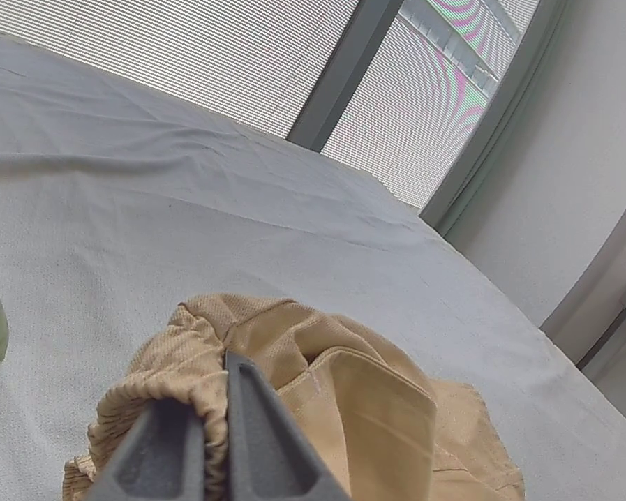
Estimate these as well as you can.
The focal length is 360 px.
**Question:** What's the camera's distance to the spot at pixel <139, 173>? Tell me briefly.
**Answer:** Depth: 0.479 meters.

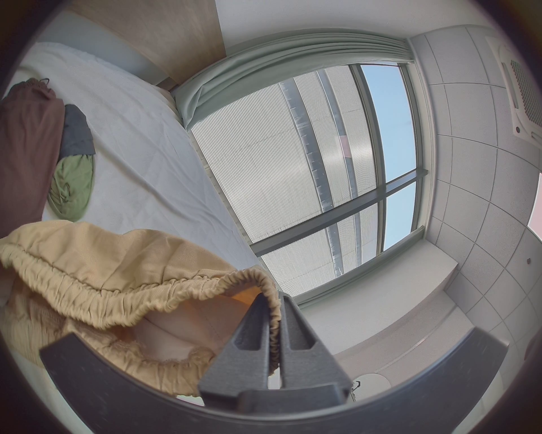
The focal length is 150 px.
**Question:** What's the camera's distance to the spot at pixel <188, 120>? Tell me briefly.
**Answer:** Depth: 0.806 meters.

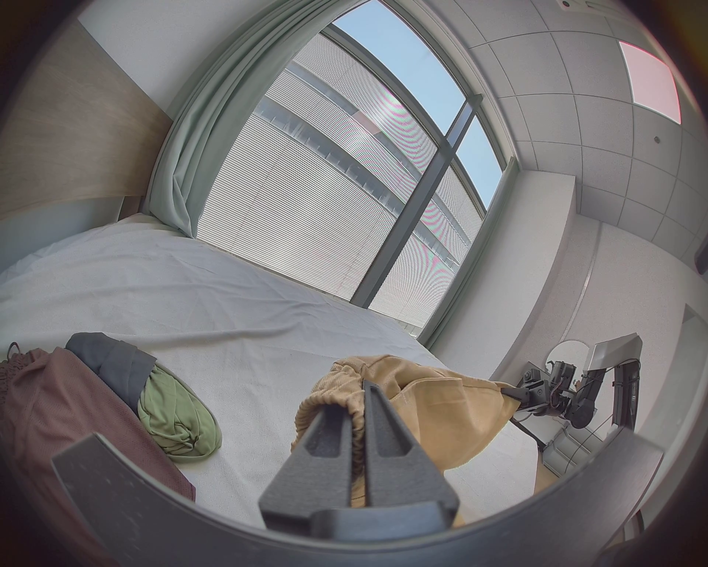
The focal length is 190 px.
**Question:** What's the camera's distance to the spot at pixel <429, 214>? Tell me briefly.
**Answer:** Depth: 1.573 meters.

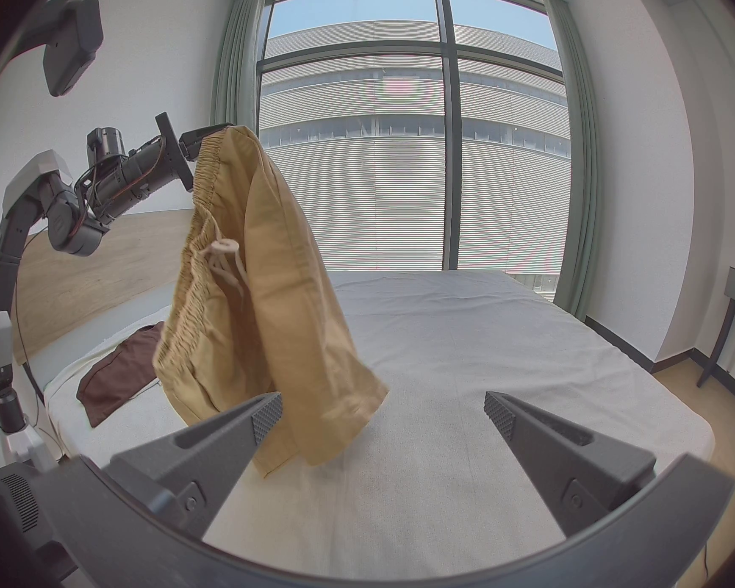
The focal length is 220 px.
**Question:** What's the camera's distance to the spot at pixel <538, 383>? Tell me briefly.
**Answer:** Depth: 0.404 meters.

